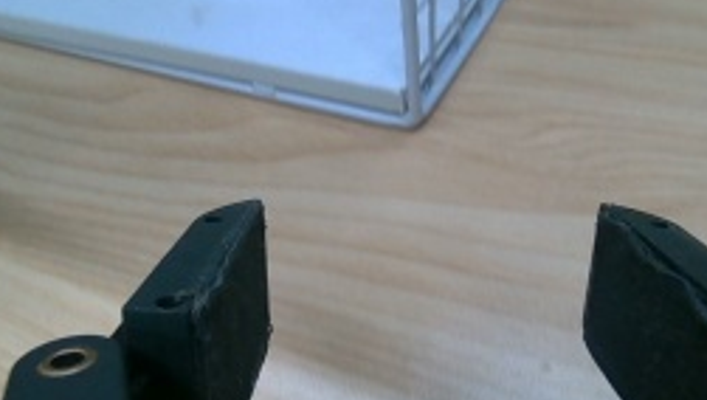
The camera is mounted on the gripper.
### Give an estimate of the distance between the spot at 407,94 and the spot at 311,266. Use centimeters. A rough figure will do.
~6 cm

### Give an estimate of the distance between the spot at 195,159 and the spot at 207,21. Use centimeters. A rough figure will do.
~6 cm

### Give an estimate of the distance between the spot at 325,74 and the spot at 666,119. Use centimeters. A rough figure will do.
~11 cm

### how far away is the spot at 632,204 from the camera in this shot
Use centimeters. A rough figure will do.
~17 cm

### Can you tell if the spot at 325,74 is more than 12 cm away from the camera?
Yep

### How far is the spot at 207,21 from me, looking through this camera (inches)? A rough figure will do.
~9 in

